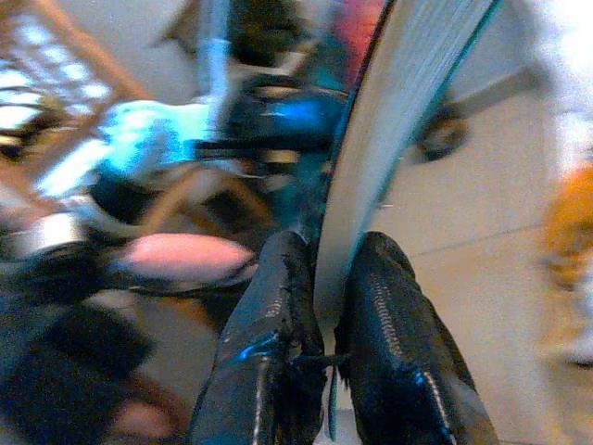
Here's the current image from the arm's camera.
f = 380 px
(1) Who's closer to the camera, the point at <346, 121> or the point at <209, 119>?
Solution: the point at <346, 121>
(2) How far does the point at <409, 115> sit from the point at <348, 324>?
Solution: 4 cm
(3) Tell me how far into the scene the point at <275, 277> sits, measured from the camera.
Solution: 7 cm
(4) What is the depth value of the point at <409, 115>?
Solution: 6 cm
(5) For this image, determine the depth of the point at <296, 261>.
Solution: 8 cm
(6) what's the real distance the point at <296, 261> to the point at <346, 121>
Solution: 3 cm
